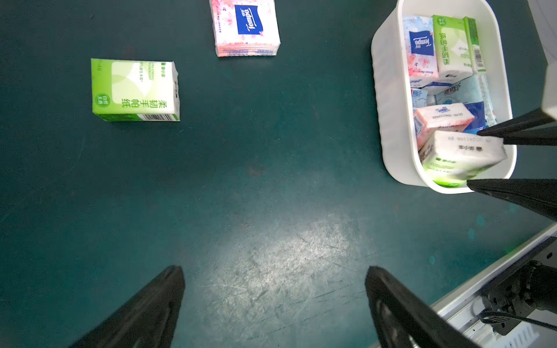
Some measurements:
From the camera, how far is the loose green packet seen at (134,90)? Approx. 7.4 inches.
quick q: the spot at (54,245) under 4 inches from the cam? No.
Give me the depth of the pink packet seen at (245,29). Approx. 8.5 inches.
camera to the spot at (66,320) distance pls Approx. 7.3 inches.
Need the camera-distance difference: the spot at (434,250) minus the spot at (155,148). Approx. 2.9 inches.
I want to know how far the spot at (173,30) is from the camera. Approx. 8.8 inches.
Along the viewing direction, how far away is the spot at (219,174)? Approx. 8.9 inches.
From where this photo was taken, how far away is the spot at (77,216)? Approx. 7.6 inches.
